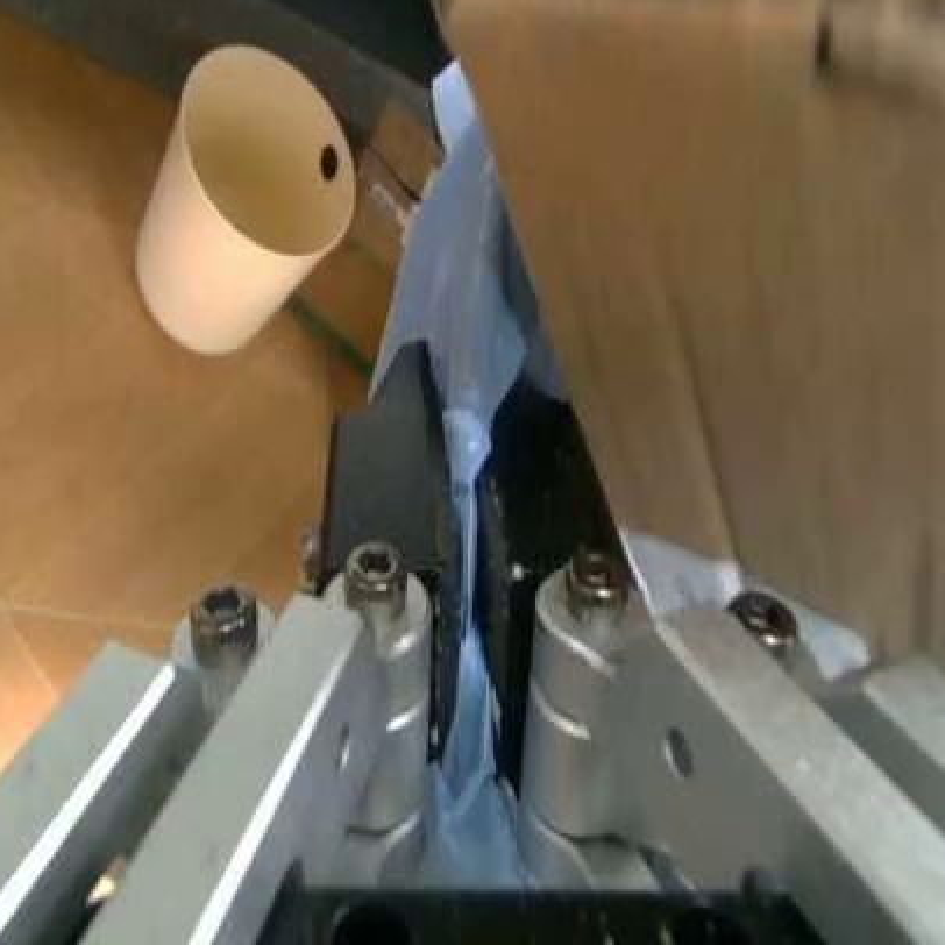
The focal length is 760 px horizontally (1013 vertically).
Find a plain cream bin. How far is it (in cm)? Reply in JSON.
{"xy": [254, 189], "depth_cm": 104.5}
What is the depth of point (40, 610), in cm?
82.1
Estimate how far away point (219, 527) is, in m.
0.971
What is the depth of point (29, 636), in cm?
80.8
